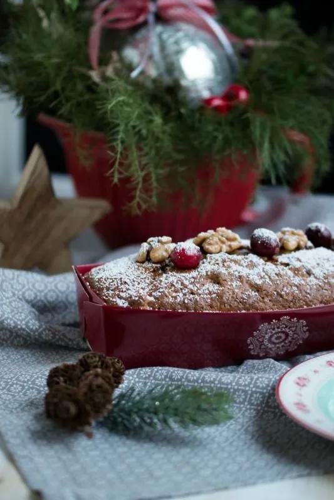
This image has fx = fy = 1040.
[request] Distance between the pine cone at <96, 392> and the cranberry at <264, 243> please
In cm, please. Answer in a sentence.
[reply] Between the pine cone at <96, 392> and the cranberry at <264, 243>, the distance is 20.5 centimeters.
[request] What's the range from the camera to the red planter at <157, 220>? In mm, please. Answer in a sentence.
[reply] From the viewpoint of this photo, the red planter at <157, 220> is 1019 millimeters away.
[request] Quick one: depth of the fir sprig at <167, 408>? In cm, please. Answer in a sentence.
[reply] In camera coordinates, the fir sprig at <167, 408> has a depth of 66.1 centimeters.
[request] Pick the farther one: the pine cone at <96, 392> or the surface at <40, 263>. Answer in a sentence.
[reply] Between the surface at <40, 263> and the pine cone at <96, 392>, the one that lies farther from the camera is the surface at <40, 263>.
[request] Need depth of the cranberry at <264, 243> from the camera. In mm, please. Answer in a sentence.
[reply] The camera is separated from the cranberry at <264, 243> by 790 millimeters.
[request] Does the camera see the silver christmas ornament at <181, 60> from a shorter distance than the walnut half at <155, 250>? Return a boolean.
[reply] false
